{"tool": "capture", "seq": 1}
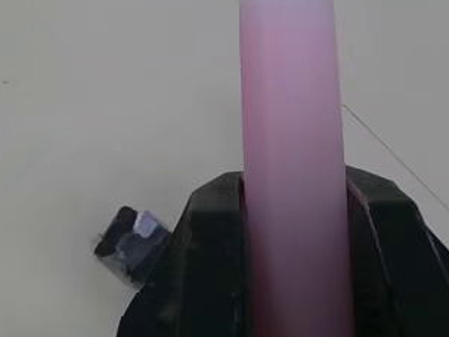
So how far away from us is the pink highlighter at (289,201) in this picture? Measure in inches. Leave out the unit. 3.2
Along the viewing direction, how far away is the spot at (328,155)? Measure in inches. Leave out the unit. 3.3
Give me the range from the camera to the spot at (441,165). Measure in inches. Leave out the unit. 8.6
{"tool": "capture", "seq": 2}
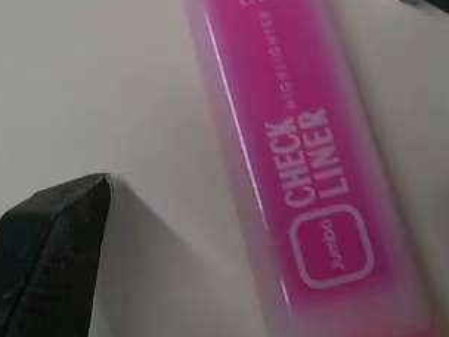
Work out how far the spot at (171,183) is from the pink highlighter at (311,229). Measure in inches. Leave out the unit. 1.1
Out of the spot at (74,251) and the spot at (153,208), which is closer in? spot at (74,251)
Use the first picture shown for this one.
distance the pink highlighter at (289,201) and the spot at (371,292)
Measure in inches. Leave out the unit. 0.7
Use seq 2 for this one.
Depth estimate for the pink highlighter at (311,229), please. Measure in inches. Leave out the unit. 3.7
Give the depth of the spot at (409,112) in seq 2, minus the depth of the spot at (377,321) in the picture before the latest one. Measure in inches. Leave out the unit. 1.7
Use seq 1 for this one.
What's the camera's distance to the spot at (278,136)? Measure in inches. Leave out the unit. 3.3
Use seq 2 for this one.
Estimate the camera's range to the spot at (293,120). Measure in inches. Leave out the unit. 3.8
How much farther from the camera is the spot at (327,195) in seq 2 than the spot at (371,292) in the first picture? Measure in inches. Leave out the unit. 1.0
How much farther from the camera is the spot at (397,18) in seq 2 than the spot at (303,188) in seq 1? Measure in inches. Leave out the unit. 1.4
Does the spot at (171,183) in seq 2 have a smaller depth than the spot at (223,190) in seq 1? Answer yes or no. No.
